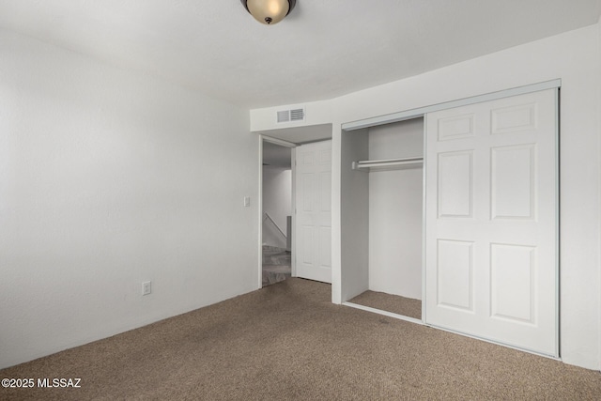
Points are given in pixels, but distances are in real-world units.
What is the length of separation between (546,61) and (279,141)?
9.95ft

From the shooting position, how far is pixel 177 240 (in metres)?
3.05

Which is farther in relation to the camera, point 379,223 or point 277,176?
point 277,176

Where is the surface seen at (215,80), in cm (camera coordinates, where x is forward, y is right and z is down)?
(290, -84, -119)

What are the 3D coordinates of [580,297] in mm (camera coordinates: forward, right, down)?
(2047, 1950, 673)

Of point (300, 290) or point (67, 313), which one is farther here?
point (300, 290)

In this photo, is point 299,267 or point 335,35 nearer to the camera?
point 335,35

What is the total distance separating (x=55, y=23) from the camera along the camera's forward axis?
198cm

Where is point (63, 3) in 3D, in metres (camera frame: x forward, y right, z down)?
(1.79, -1.44, -1.20)

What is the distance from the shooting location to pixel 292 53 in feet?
7.78

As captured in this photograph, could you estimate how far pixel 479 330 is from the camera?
97.3 inches

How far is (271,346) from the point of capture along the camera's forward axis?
2.37m

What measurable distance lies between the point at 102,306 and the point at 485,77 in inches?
147

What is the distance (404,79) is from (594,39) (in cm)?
132

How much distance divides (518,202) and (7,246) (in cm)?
377

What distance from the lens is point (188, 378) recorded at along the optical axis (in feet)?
6.35

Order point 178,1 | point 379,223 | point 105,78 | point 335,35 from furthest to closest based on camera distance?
point 379,223 → point 105,78 → point 335,35 → point 178,1

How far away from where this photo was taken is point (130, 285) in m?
2.68

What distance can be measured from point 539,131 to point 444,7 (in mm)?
1196

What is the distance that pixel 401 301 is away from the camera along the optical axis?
336 cm

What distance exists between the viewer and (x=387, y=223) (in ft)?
12.0

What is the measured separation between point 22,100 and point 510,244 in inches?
151

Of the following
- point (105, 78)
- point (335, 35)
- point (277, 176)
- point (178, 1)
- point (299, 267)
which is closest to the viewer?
point (178, 1)
